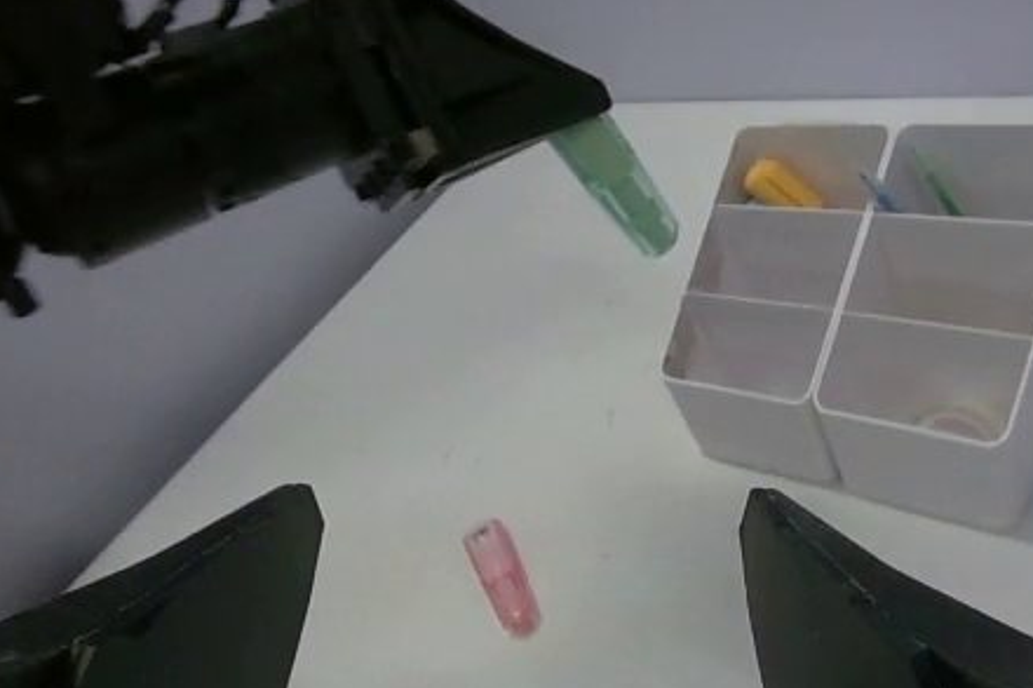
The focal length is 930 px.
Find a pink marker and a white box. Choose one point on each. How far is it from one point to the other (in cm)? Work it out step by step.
Pink marker: at (489, 543), depth: about 56.2 cm
White box: at (944, 376), depth: about 45.0 cm
Difference across the image: about 25.2 cm
Depth difference = 56.2 - 45.0 = 11.2 cm
Distance = sqrt(difference across the image^2 + depth difference^2) = sqrt(25.2^2 + 11.2^2) = 27.6 cm
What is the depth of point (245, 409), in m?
0.808
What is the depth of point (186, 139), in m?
0.299
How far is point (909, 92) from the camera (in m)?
0.729
